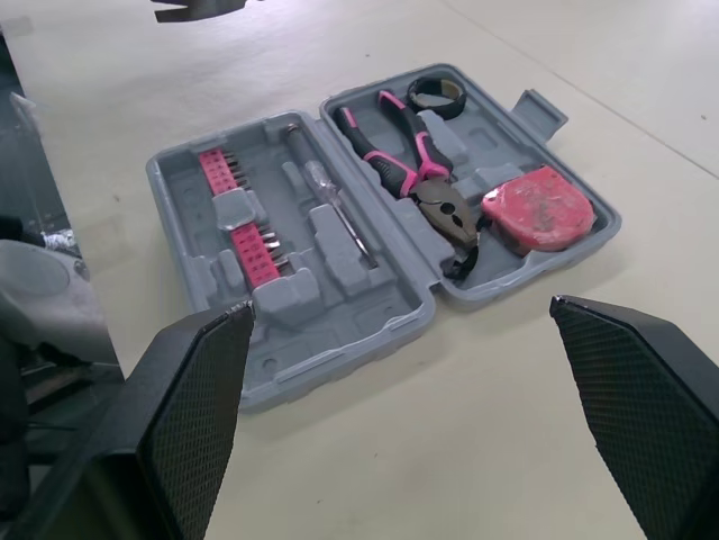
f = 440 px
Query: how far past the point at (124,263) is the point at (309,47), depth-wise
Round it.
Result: 14cm.
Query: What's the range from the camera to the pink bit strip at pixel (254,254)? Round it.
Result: 26cm.
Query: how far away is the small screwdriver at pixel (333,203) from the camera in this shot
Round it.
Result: 29cm.
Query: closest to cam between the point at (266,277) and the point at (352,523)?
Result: The point at (352,523).
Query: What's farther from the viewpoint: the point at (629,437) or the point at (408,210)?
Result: The point at (408,210).
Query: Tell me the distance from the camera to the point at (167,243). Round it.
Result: 29cm.
